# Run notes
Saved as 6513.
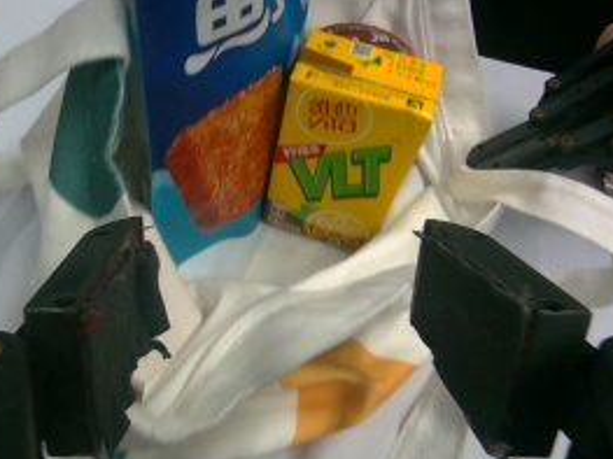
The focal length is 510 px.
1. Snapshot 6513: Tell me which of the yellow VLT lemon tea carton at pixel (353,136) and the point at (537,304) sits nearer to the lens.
The point at (537,304)
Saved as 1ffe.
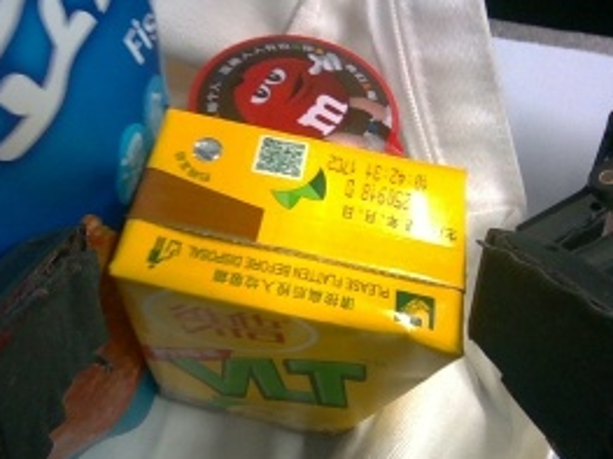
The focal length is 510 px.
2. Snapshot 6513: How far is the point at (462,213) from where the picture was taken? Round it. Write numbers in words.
Twenty-nine centimetres
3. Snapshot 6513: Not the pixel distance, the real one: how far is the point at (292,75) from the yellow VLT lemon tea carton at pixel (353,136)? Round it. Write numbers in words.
Four centimetres
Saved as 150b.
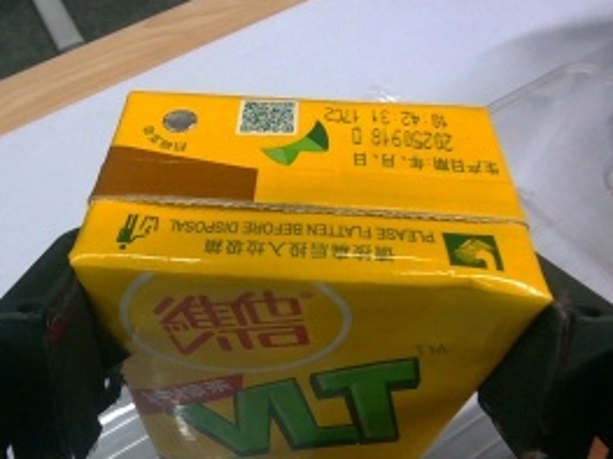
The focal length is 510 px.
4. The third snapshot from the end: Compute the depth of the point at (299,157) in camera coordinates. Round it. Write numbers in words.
Twenty-five centimetres
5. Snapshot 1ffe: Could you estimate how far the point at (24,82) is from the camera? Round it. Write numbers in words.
Seven centimetres
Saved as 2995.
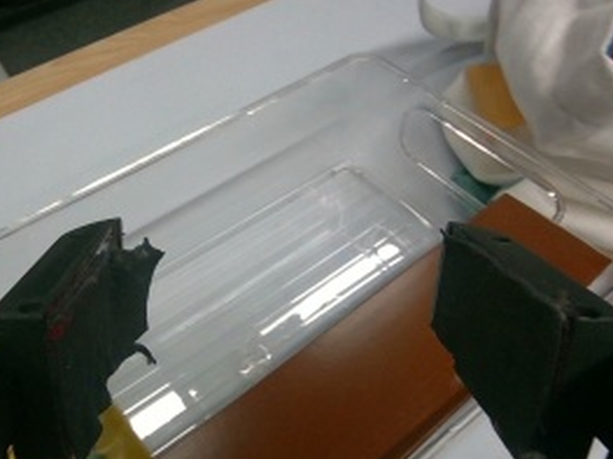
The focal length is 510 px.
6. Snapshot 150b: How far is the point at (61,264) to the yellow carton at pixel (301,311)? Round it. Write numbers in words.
Four centimetres
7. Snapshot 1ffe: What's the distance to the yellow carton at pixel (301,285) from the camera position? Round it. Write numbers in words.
Nine centimetres
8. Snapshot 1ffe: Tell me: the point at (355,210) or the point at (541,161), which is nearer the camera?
The point at (355,210)
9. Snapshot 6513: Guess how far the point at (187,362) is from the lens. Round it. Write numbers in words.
Sixteen centimetres
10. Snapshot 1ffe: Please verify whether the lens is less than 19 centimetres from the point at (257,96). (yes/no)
Yes
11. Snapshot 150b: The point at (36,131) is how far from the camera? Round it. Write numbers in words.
Twenty-nine centimetres
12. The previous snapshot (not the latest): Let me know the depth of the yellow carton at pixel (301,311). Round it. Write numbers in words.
Eight centimetres
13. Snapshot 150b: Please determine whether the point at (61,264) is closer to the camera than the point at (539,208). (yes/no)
Yes
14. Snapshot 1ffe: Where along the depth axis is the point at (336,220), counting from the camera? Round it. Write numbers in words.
Ten centimetres
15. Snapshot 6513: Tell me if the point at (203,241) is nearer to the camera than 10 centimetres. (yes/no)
No
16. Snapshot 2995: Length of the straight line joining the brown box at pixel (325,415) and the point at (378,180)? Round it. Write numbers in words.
Eighteen centimetres
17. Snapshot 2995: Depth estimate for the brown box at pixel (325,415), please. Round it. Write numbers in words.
Seventeen centimetres
